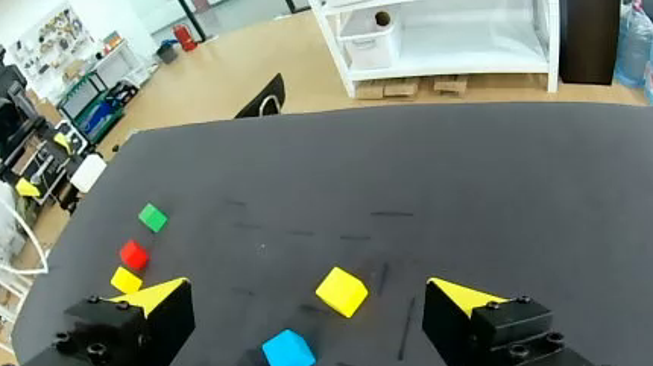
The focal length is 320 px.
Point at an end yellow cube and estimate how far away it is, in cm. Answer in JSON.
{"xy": [340, 290], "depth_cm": 25.8}
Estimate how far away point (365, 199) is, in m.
0.354
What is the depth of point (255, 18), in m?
3.821
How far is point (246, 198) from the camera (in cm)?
43.1
